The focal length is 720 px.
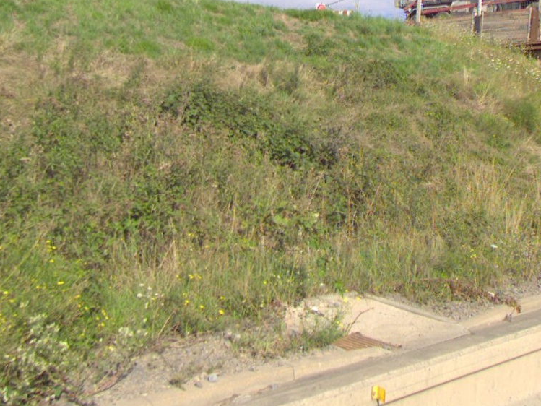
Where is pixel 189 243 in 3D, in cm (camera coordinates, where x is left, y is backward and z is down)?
(78, -698, 37)

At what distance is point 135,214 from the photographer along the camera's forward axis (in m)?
6.49

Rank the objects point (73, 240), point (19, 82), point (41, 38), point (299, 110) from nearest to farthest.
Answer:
point (73, 240), point (19, 82), point (41, 38), point (299, 110)

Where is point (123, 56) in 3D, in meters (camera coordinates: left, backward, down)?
(3.11, -14.98, -2.99)

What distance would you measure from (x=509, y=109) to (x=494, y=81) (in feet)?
4.75

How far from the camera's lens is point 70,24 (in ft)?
52.1

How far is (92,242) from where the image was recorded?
233 inches

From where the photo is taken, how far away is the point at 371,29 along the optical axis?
22.0 meters

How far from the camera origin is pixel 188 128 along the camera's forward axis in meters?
10.3

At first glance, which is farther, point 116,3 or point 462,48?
point 462,48

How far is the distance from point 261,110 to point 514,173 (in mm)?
5871

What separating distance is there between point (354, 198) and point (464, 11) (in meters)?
22.5

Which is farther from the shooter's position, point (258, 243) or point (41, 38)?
point (41, 38)

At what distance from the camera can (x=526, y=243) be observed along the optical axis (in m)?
8.43

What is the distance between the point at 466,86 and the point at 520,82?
3.32 m

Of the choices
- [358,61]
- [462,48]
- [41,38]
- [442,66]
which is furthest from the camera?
[462,48]

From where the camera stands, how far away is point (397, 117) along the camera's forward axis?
15738 millimetres

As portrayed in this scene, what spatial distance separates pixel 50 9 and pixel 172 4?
167 inches

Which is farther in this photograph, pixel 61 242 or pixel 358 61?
pixel 358 61

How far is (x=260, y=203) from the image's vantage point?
770 cm

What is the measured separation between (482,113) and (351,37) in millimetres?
4666

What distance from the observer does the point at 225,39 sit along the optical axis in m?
18.4

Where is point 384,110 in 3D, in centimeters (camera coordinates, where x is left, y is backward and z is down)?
(-253, -1585, -197)
